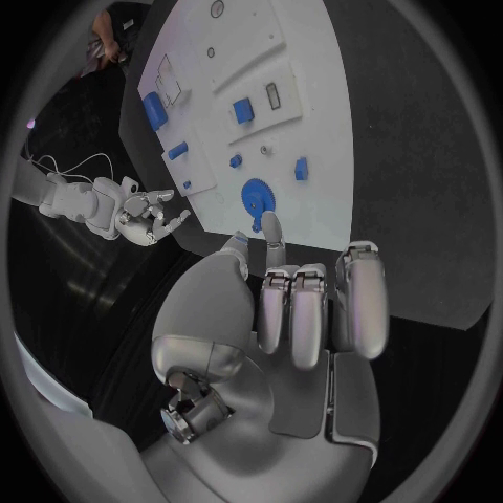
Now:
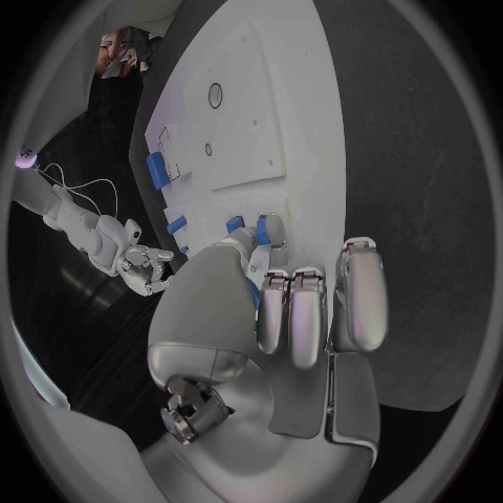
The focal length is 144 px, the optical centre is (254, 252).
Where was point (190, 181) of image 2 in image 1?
[190, 102]
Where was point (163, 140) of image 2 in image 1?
[162, 72]
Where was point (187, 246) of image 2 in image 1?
[188, 181]
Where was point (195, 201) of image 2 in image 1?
[196, 120]
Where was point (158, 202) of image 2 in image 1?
[154, 158]
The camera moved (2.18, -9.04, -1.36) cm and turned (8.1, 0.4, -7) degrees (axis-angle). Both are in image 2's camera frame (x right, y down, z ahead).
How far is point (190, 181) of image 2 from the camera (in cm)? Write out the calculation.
Match in image 1: (190, 102)
Lens distortion: too large to triangulate
Depth by eye ≈ 21.1 cm
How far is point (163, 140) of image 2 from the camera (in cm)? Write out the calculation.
Match in image 1: (162, 72)
Lens distortion: too large to triangulate
Depth by eye ≈ 17.3 cm
